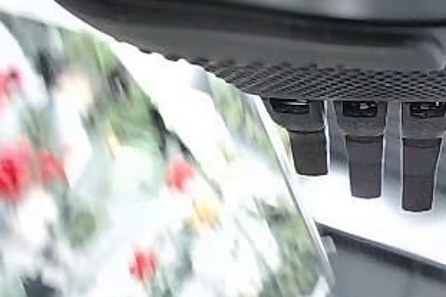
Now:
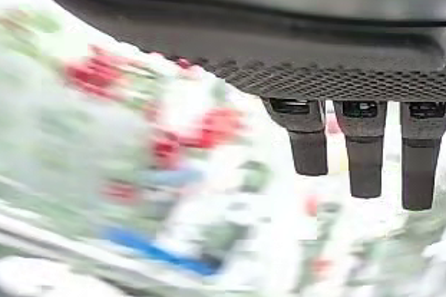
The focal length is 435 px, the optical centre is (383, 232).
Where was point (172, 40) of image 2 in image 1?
on the gripper
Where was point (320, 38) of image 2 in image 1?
on the gripper
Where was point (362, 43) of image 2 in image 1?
on the gripper
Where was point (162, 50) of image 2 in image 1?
on the gripper
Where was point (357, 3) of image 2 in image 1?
on the gripper
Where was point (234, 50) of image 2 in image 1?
on the gripper
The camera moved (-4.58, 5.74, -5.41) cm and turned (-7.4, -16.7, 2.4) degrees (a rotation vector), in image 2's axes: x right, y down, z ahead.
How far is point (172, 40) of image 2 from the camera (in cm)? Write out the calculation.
Match in image 1: it moves with the camera, so can't triangulate
Estimated depth ≈ 6.1 cm
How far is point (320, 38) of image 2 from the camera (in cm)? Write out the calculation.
Match in image 1: it moves with the camera, so can't triangulate
Estimated depth ≈ 6.0 cm
